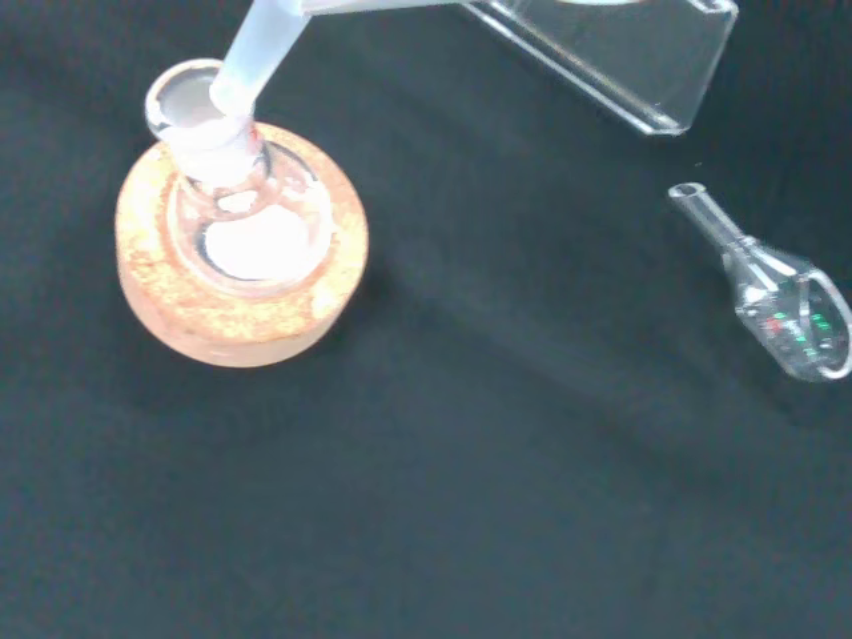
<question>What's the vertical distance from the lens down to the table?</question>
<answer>270 millimetres</answer>
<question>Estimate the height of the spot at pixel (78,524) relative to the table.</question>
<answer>0 millimetres</answer>
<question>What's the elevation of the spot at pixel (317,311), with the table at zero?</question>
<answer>30 millimetres</answer>
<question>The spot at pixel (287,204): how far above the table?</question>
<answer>45 millimetres</answer>
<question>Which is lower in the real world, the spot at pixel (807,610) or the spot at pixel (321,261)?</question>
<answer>the spot at pixel (807,610)</answer>
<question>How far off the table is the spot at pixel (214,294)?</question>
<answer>31 millimetres</answer>
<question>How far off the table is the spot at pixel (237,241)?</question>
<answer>40 millimetres</answer>
